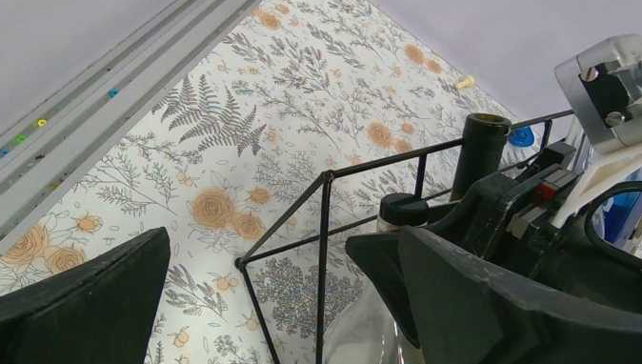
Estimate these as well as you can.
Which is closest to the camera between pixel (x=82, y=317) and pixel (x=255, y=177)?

pixel (x=82, y=317)

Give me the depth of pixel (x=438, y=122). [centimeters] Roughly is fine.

65 centimetres

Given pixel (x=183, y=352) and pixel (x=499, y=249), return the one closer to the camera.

pixel (x=499, y=249)

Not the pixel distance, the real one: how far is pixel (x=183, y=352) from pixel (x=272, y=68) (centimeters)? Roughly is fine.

36 centimetres

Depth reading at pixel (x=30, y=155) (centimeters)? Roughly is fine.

38 centimetres

